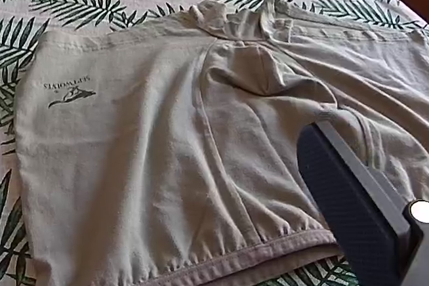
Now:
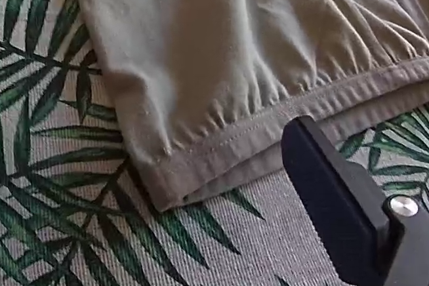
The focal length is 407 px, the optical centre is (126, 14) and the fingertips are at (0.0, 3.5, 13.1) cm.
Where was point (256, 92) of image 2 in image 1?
[128, 275]
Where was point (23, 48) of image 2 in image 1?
out of view
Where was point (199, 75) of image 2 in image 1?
[89, 262]
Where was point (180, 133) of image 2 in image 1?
out of view
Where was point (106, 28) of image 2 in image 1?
[36, 228]
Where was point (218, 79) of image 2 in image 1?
[98, 267]
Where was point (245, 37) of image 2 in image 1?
[127, 235]
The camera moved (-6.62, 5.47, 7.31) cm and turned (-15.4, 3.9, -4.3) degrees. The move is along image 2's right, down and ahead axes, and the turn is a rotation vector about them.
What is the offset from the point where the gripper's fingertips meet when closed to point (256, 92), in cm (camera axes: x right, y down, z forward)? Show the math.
Same point in image 1: (128, 275)
Lens distortion: significant, but it mostly cancels in the depth
Corrected for the turn = (128, 275) rotated by (15.4, -3.9, 4.3) degrees = (88, 140)
Shift in x = 88 - 256 = -168 px
Pixels from centre = 88 - 126 = -38 px
Depth = (focal length × move right - pixels from centre × move ahead) / shift = (407 × (-6.62) - (-38) × 7.31) / (-168) = (-2694.34 - (-277.78)) / (-168) = -2416.56 / (-168) = 14.4 cm
Right of the camera ≈ 4.8 cm
Down from the camera ≈ 2.9 cm
From the fingertips = (right, down, depth) - fingertips = (4.8, 2.9, 14.4) - (0.0, 3.5, 13.1) = (4.8, -0.6, 1.3) cm
Would the fingertips close on that exact spot? maybe
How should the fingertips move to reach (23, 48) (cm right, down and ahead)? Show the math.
Same point in image 1: out of view, so can't triangulate
Estimated depth ≈ 15.1 cm
Right of the camera = (x - centre x) × depth / focal length = (23 - 126) × 15.1 / 407 = -3.8 cm
Down from the camera = (y - centre y) × depth / focal length = (48 - 14) × 15.1 / 407 = 1.3 cm
From the fingertips = (right, down, depth) - fingertips = (-3.8, 1.3, 15.1) - (0.0, 3.5, 13.1) = (-3.8, -2.2, 2.0) cm
Would the fingertips close on that exact spot? no
